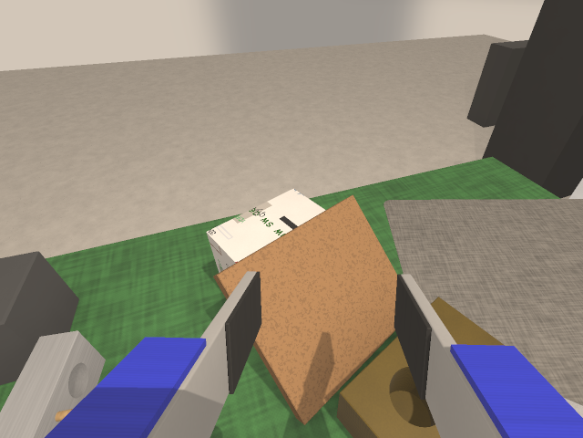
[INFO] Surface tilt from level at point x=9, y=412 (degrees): 0°
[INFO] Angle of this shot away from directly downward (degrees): 50°
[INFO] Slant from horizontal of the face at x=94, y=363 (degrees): 90°
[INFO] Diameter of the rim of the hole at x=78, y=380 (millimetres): 18 mm
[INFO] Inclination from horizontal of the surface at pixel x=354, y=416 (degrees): 89°
